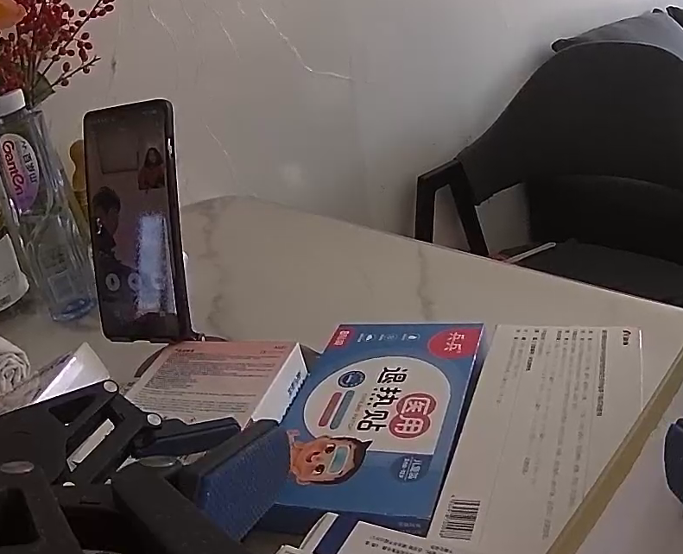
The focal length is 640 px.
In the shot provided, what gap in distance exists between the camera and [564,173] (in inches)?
46.99

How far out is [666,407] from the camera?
201 mm

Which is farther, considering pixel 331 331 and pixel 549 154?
pixel 549 154

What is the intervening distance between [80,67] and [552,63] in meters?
0.84

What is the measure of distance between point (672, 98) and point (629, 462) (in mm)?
990

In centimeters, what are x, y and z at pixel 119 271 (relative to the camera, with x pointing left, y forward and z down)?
(16.0, 44.3, -0.4)

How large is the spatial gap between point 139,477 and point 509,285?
456mm

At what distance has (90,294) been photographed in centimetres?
62.4

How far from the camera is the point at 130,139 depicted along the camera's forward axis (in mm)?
423

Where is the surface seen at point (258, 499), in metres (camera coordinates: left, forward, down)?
(0.016, 0.112, 0.040)

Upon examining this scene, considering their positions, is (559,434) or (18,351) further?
(18,351)

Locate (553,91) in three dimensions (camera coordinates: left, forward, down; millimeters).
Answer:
(-383, 1112, -347)

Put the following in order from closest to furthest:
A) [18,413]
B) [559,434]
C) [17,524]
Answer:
[17,524] < [18,413] < [559,434]

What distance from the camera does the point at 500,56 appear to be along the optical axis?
1.21m

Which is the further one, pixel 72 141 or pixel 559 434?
pixel 72 141

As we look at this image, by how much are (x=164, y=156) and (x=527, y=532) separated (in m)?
0.32

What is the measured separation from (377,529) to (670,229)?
102.1 centimetres

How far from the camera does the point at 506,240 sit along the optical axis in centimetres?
129.0

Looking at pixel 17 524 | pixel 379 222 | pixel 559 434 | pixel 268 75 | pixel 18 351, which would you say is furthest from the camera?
pixel 379 222

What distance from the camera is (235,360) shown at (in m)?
0.41

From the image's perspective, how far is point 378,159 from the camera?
106.6 centimetres

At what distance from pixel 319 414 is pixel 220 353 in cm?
8.6

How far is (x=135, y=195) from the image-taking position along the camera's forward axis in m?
0.43
